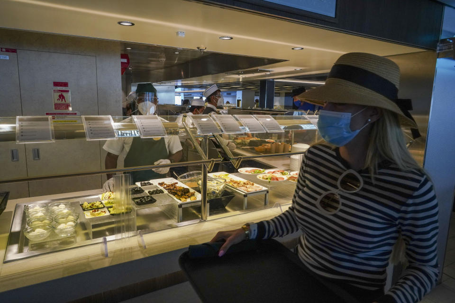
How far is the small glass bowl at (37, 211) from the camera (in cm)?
179.7
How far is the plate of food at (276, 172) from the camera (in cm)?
279.1
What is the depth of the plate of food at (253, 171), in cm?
280.9
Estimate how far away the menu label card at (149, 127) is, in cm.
179.3
